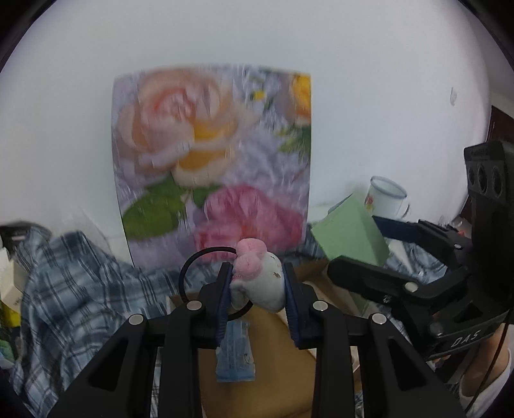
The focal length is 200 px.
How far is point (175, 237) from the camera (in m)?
0.273
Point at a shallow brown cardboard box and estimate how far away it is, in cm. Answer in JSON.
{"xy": [276, 379], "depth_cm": 16.5}
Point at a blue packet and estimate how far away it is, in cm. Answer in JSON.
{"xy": [236, 354], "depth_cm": 16.4}
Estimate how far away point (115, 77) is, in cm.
17.1
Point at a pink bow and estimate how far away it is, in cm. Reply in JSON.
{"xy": [249, 263], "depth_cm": 9.7}
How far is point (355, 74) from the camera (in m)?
0.314
